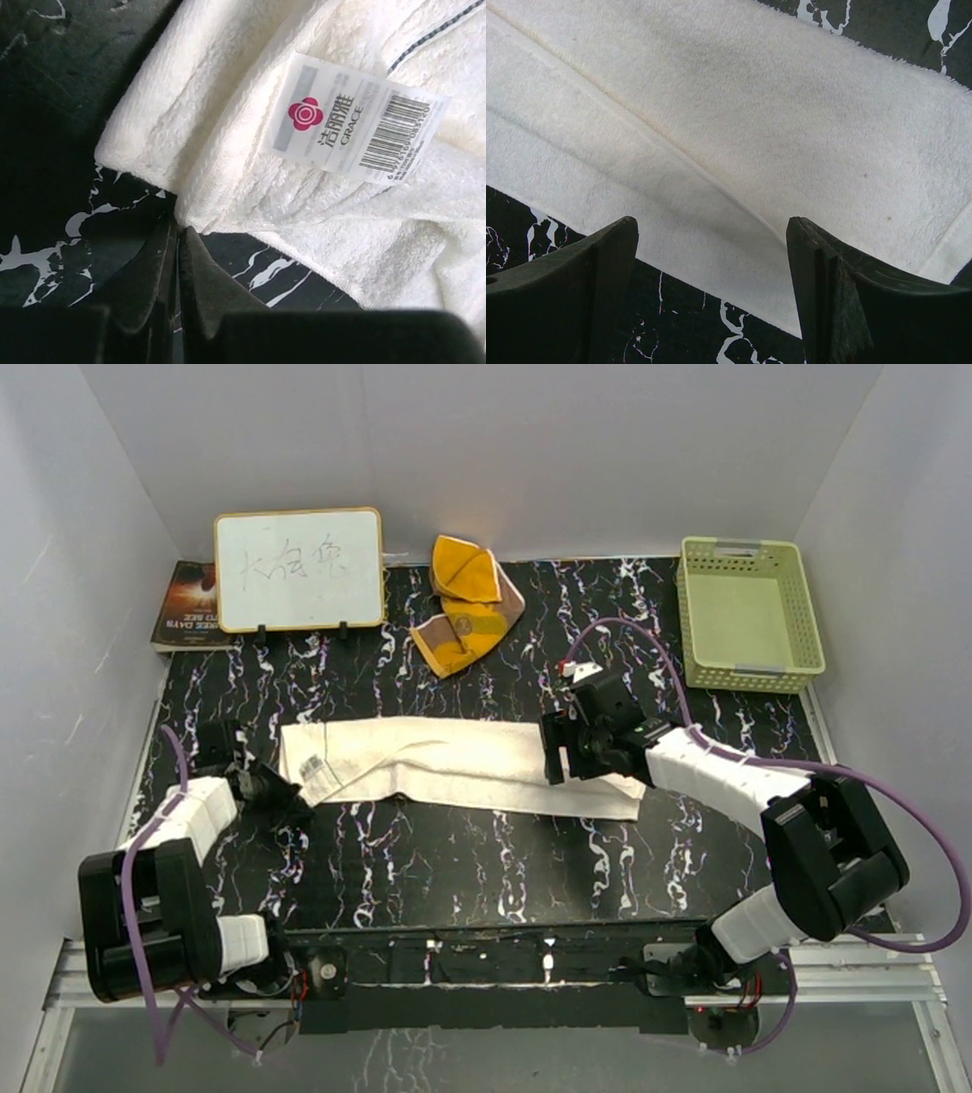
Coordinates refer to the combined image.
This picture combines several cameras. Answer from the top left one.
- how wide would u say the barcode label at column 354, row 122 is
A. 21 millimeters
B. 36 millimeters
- B. 36 millimeters
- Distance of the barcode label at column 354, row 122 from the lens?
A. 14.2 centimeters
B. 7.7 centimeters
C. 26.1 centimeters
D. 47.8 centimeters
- A. 14.2 centimeters
